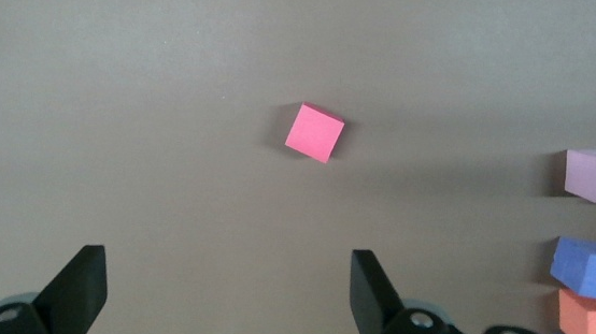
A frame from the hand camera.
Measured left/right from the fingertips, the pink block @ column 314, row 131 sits 9 centimetres to the right.
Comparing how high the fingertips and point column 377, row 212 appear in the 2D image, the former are lower.
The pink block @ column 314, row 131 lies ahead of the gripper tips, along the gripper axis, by 39 centimetres.
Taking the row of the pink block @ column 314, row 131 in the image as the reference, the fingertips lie below it.
